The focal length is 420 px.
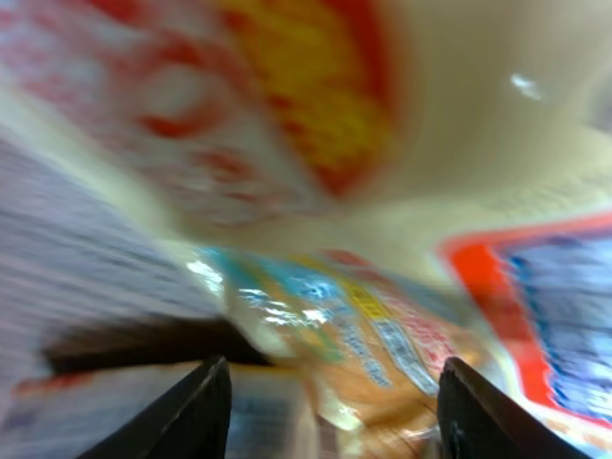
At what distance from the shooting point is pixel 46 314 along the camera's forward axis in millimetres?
103

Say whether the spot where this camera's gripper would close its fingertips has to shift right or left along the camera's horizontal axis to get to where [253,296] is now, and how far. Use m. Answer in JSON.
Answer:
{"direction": "left", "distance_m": 0.019}

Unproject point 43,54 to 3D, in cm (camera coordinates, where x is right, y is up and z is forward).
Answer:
(-4.3, 2.9, 7.1)

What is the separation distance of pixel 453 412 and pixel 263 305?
0.163 ft

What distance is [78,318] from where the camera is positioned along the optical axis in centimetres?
10.5

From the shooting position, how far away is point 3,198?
86mm

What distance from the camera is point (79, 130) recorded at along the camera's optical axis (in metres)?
0.079

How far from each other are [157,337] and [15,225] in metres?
0.042

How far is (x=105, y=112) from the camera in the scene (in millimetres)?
77

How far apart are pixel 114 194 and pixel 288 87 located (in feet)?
0.139

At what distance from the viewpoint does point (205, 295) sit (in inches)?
4.06

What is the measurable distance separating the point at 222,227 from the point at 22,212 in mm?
40

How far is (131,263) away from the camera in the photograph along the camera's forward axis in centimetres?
9.7

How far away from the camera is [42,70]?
73mm

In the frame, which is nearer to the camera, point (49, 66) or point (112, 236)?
point (49, 66)

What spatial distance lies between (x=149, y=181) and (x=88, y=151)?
0.012 metres

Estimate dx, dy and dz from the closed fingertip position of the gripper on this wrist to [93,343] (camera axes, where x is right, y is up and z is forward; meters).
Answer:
(-0.061, 0.005, 0.015)

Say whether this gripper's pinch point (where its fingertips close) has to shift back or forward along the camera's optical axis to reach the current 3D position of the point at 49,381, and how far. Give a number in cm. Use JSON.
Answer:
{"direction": "forward", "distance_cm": 2.0}

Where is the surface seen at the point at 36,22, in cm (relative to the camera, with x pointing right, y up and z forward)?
(-4.3, 3.3, 6.8)

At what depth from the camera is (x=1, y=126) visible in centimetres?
7.8

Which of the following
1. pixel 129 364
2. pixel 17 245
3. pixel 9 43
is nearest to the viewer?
pixel 9 43

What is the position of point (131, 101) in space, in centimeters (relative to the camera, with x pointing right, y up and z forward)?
(-3.1, 2.3, 7.5)

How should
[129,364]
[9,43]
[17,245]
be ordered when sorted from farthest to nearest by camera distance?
[129,364] > [17,245] > [9,43]

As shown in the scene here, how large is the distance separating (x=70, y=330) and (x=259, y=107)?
0.076 m

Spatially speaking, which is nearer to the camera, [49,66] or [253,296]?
[49,66]

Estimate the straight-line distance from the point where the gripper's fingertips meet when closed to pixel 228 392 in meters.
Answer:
0.024

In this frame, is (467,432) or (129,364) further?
(129,364)
